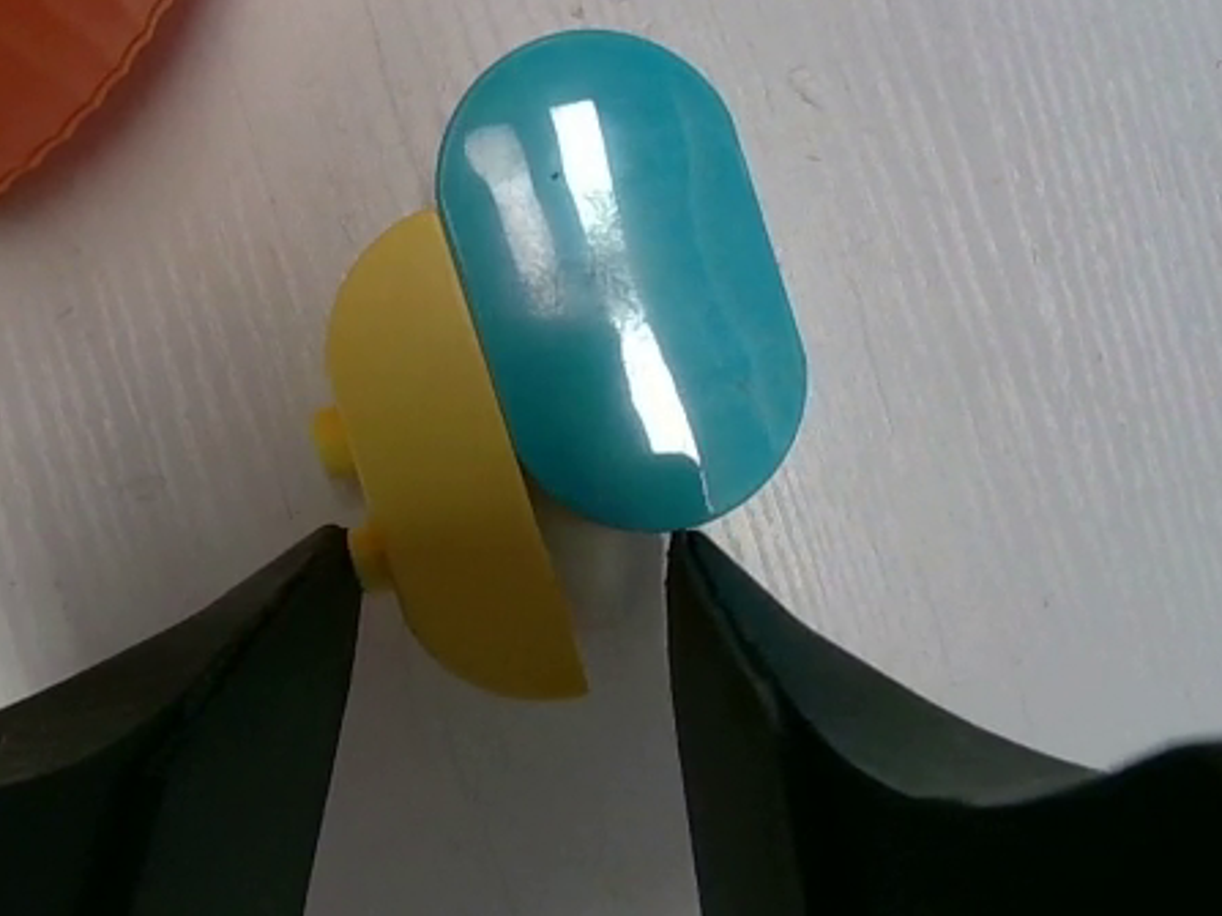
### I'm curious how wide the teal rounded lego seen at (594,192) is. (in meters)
0.038 m

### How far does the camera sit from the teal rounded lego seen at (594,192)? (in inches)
4.9 in

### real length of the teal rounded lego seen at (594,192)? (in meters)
0.060 m

